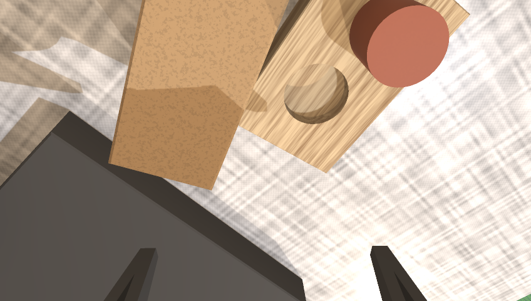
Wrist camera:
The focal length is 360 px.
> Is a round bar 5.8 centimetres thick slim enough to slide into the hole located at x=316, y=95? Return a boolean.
false
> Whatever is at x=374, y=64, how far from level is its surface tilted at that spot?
0 degrees
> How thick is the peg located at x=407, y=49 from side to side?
2.7 centimetres
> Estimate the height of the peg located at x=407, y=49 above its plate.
2.2 centimetres
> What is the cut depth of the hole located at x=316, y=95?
0.7 centimetres
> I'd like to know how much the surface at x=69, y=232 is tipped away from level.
0 degrees
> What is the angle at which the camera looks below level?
57 degrees
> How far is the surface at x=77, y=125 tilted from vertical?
0 degrees
